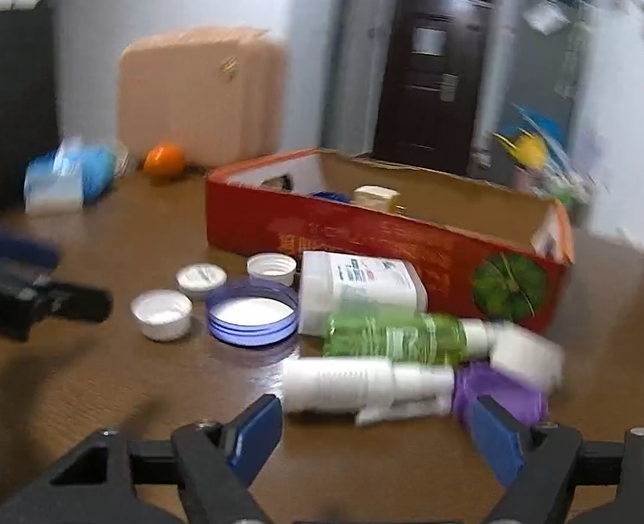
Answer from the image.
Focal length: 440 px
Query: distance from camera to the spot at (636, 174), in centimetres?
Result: Seen from the camera, the spot at (636, 174) lies at a depth of 122.0 cm.
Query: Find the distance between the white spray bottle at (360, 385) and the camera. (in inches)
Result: The white spray bottle at (360, 385) lies at roughly 8.6 in from the camera.
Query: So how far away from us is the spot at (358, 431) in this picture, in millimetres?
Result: In camera coordinates, the spot at (358, 431) has a depth of 215 mm.
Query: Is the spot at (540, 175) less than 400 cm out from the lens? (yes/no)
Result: Yes.
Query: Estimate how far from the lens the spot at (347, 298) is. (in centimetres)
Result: In camera coordinates, the spot at (347, 298) has a depth of 27.3 cm.
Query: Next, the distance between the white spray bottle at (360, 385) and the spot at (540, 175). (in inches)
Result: As the crow flies, the white spray bottle at (360, 385) to the spot at (540, 175) is 86.7 in.
